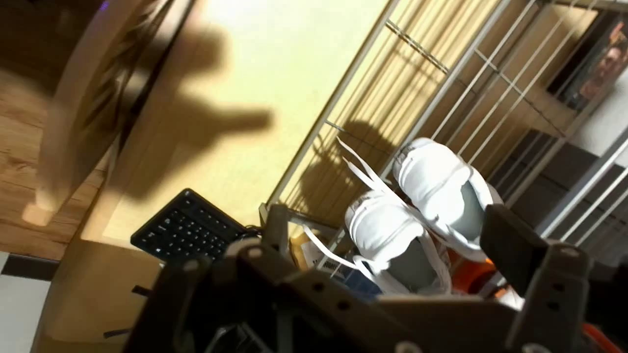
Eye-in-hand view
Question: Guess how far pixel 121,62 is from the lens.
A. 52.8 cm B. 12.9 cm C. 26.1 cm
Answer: A

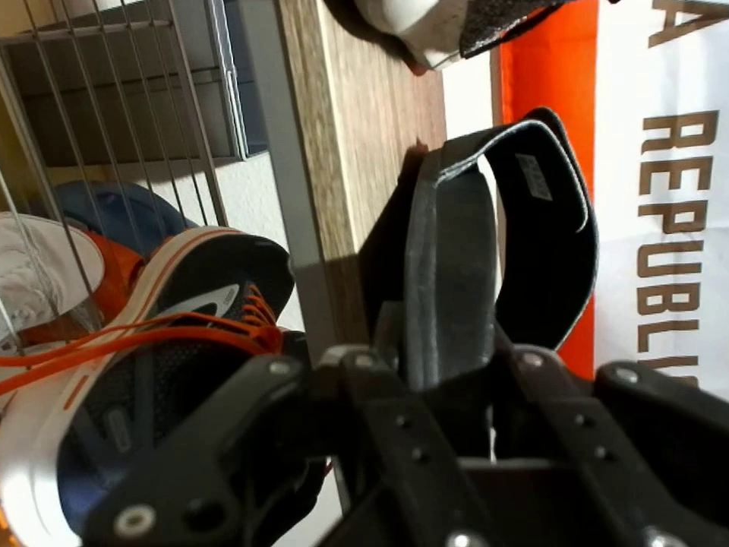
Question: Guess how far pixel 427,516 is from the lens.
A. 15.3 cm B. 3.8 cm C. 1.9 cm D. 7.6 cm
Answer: D

